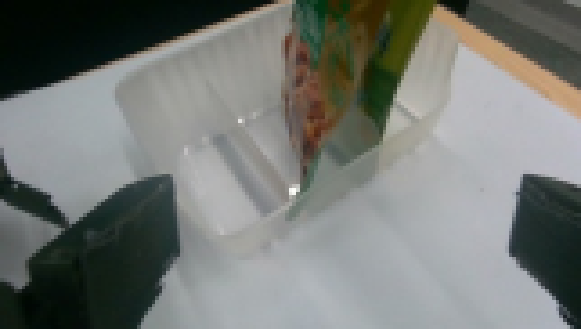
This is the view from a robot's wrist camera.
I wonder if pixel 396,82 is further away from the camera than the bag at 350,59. Yes.
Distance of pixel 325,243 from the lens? 27.2 centimeters.
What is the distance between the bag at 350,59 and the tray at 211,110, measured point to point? 17.9 centimeters.
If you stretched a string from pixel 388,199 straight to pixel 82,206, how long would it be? 26.0 centimeters.
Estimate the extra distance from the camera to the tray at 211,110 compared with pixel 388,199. 4.3 centimeters.
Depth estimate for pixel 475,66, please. 37.2 centimeters.
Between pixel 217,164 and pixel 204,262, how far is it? 9.1 centimeters.
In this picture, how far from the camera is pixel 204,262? 27.5 centimeters.
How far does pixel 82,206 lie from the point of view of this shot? 31.9 centimeters.
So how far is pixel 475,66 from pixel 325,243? 25.8 centimeters.
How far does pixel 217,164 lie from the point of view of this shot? 32.9 centimeters.
